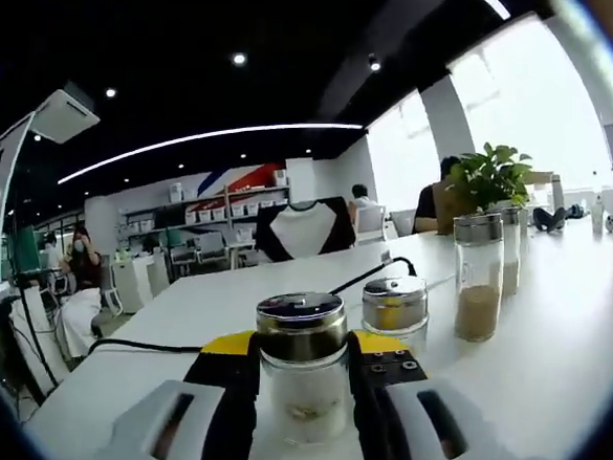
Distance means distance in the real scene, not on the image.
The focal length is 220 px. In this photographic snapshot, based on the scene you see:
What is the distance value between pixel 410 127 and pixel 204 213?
4.368m

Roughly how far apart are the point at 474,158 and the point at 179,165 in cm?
533.9

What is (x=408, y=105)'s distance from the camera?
9.183 ft

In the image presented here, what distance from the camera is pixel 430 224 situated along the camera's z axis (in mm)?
1157

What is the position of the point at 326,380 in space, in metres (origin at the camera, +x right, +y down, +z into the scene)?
(0.010, 0.073, 0.088)

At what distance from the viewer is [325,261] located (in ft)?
2.508

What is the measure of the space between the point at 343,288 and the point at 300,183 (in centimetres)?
491.3

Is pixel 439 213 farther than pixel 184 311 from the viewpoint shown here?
Yes

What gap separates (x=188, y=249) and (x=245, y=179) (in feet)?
6.749

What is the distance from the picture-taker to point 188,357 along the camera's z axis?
0.199m

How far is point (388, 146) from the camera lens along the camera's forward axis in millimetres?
3549

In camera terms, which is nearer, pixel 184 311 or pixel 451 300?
pixel 451 300

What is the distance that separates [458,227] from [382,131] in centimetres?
408.3

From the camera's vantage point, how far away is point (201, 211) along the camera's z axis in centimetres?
450.4

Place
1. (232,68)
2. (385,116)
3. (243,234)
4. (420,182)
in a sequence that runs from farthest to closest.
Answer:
(243,234) > (385,116) > (420,182) > (232,68)

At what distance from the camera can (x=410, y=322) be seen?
0.371ft

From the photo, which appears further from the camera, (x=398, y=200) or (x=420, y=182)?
(x=398, y=200)

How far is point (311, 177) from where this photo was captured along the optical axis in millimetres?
5173

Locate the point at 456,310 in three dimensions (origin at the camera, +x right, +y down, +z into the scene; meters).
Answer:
(0.152, 0.081, 0.174)

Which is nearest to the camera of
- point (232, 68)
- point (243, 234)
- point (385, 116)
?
point (232, 68)

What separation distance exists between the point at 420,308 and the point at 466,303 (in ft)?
0.314

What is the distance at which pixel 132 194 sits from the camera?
12.964 feet

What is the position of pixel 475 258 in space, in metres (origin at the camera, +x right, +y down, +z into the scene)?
(0.150, 0.024, 0.152)
